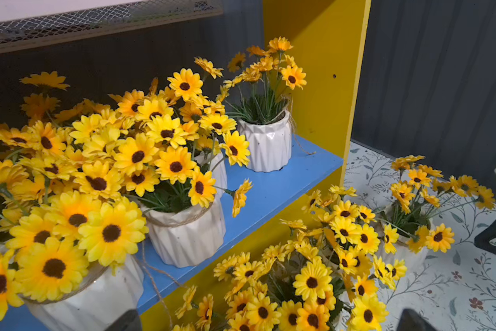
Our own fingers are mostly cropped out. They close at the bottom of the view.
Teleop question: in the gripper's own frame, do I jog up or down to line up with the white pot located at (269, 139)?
down
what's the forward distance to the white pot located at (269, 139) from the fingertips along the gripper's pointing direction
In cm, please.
about 32.1 cm
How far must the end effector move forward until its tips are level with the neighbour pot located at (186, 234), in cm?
about 15.9 cm
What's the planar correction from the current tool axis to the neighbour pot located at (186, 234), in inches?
left by 3.4 in / down by 3.6 in
